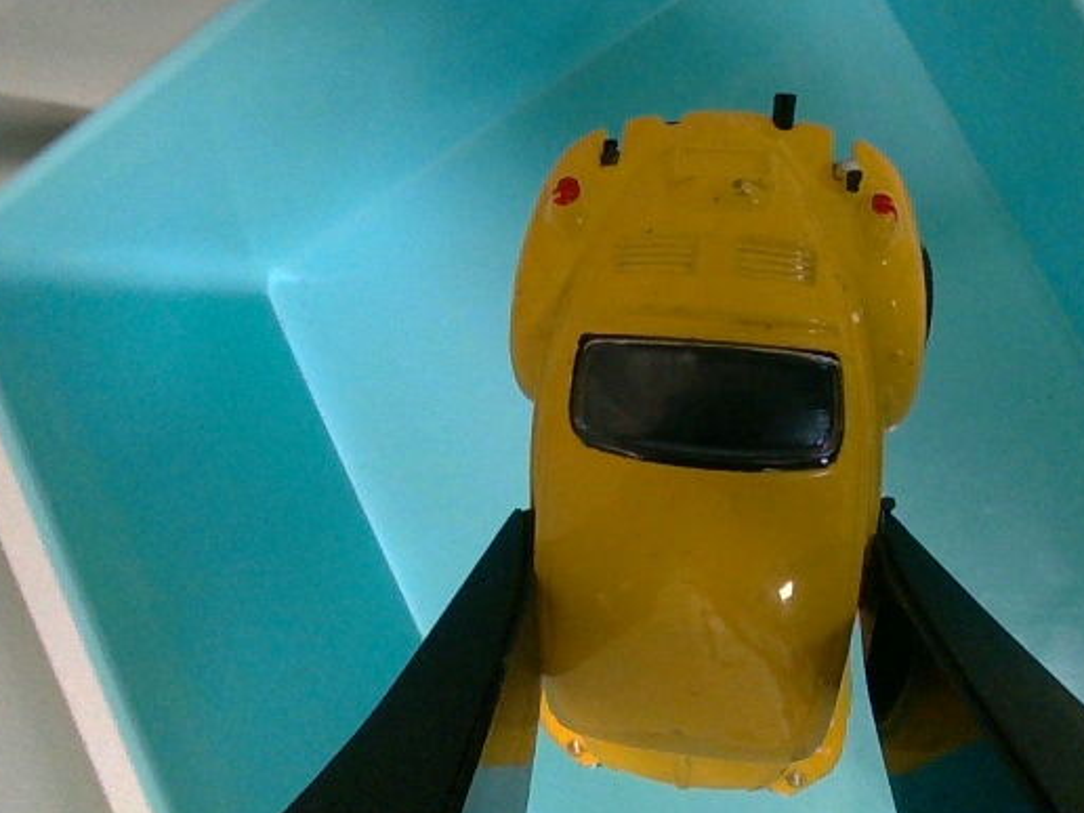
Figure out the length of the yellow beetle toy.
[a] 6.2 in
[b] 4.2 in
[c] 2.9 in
c
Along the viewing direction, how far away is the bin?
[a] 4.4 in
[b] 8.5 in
b
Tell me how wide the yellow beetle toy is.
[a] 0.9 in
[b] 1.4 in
b
